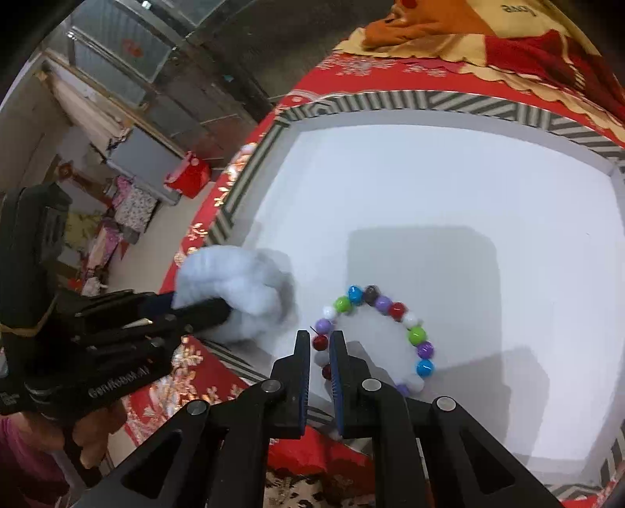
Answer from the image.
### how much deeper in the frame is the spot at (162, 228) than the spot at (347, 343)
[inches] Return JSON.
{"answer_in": 84.6}

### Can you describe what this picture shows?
Two black grippers, one with a hand at it, work over a white tray with a string of colourful beads and a fluffy pale object, set on a red patterned cloth in a room.

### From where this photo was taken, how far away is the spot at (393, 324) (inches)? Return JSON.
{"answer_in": 5.0}

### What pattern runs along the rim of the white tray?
The rim has slanted grey and pale stripes.

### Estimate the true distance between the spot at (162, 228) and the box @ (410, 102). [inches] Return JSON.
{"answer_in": 111.2}

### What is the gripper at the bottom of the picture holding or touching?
It seems to be at the string of colourful beads.

